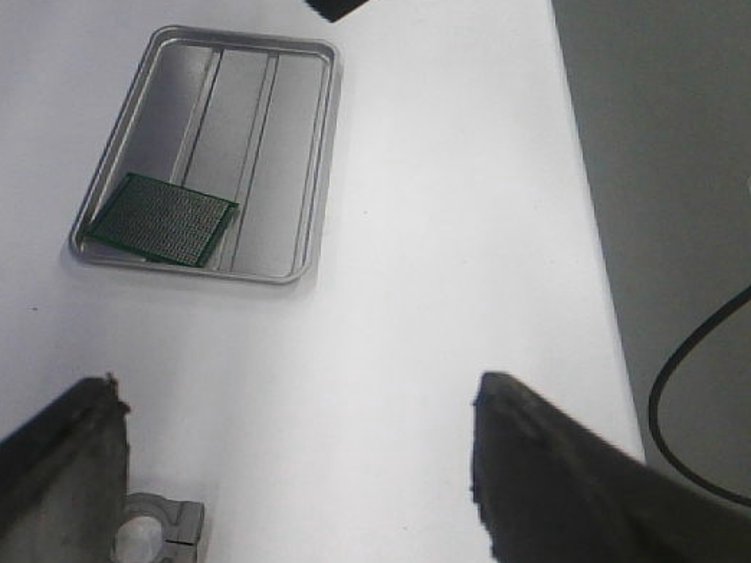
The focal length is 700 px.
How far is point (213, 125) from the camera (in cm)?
50.0
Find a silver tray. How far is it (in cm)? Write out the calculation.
Pixel: (228, 114)
Endpoints: (108, 141), (327, 165)
Size in the image = √((327 - 108)² + (165 - 141)²) = 220 px
True size ≈ 14.9 cm
Distance = focal length · true size / size in the image = 700 · 14.9 / 220 = 47.4 cm
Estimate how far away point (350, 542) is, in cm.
33.1
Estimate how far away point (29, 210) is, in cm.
45.0
